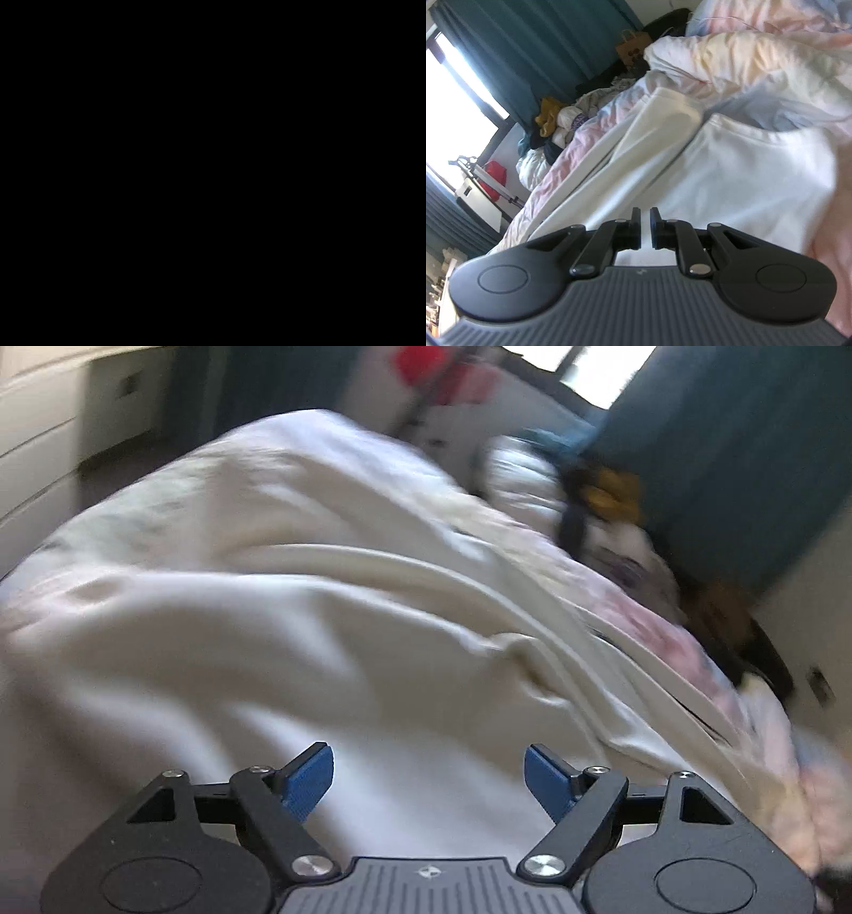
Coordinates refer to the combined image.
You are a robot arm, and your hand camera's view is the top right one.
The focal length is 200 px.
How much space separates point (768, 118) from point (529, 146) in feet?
4.481

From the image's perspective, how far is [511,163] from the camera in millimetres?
1407

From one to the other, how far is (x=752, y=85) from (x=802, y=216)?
271 mm

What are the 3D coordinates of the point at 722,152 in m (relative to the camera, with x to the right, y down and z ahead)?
(0.125, -0.031, 0.282)

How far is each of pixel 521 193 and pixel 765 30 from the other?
183.0cm

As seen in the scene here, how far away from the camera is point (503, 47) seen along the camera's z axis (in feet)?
3.214

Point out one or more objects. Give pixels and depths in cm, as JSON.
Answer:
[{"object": "brown paper bag", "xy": [632, 49], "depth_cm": 119.4}, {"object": "teal curtain", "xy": [532, 39], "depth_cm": 106.2}]

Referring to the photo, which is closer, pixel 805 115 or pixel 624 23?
pixel 805 115

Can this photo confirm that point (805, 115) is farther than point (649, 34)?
No

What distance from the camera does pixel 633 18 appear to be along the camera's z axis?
1.282 m

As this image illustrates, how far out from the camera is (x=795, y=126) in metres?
0.222

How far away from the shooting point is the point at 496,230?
35.19 inches

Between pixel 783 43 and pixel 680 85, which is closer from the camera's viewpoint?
pixel 783 43

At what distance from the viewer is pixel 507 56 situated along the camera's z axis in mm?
1021

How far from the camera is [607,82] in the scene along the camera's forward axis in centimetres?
128.6

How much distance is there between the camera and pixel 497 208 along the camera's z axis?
3.485 feet

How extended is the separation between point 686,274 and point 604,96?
44.36 inches

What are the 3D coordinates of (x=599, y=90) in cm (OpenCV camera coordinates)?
(-23.0, -47.6, 106.9)
